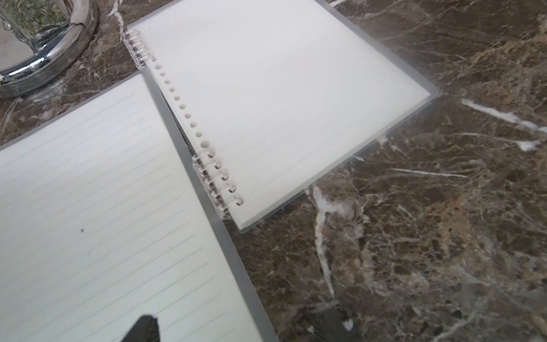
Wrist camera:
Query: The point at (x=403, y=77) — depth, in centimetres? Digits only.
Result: 22.0
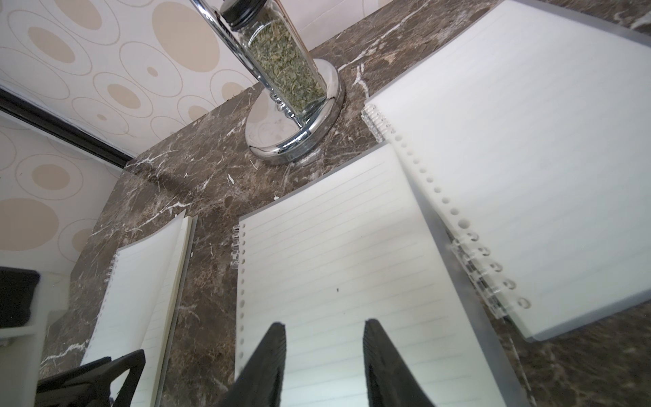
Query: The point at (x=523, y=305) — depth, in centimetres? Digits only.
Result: 11.8
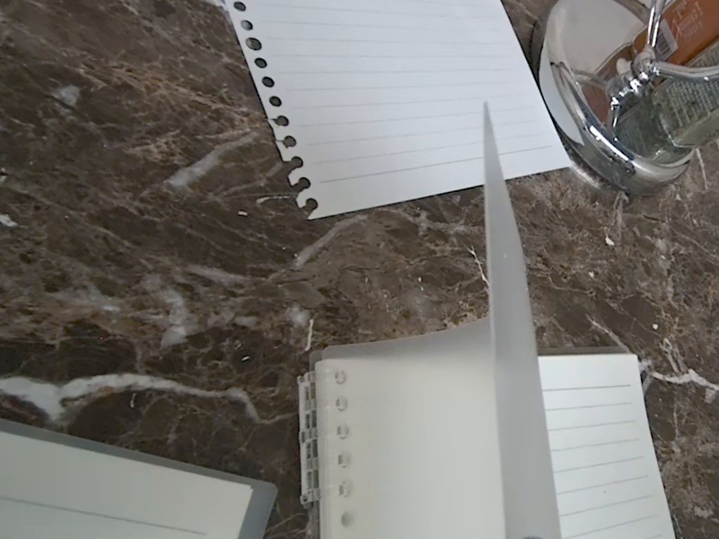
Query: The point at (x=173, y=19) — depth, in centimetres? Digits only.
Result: 26.5
